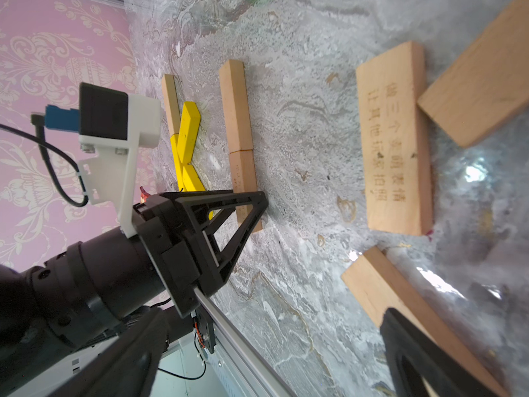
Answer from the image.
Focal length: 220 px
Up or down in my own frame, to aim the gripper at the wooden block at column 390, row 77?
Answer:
up
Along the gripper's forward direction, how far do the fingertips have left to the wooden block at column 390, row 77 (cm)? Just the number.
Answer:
4.4
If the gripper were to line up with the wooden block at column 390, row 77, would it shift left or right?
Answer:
right
